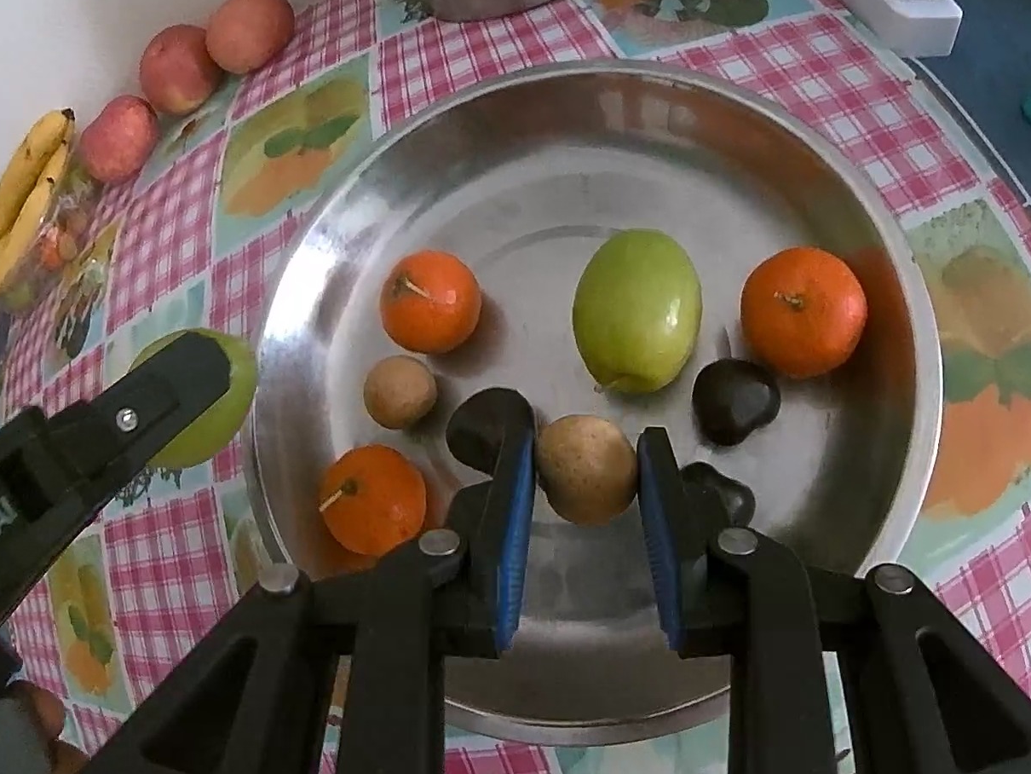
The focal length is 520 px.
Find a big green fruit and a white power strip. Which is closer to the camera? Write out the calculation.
Big green fruit: at (636, 303), depth ≈ 14.5 cm
White power strip: at (911, 25), depth ≈ 19.3 cm
Comparison: 14.5 < 19.3
Closer to the camera: big green fruit
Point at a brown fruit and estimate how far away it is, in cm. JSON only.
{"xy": [584, 456], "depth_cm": 11.2}
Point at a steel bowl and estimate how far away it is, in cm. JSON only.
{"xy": [527, 168], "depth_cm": 21.2}
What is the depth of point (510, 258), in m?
0.201
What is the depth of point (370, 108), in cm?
25.5
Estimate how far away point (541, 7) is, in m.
0.271
